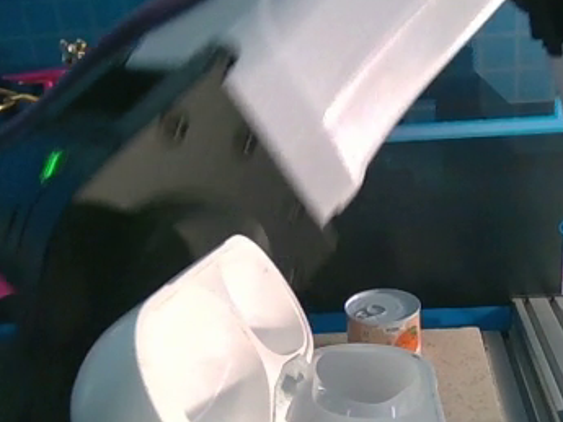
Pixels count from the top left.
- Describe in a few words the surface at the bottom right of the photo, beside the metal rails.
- A speckled beige surface
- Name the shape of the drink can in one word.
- Cylindrical
- What distance separates the spot at pixel (191, 386) from the camera?
- 5.9 centimeters
- Which of point (279, 209) and the can at pixel (382, 320) is at the greater distance from the camera?
- the can at pixel (382, 320)
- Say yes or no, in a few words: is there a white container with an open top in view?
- Yes, there is.
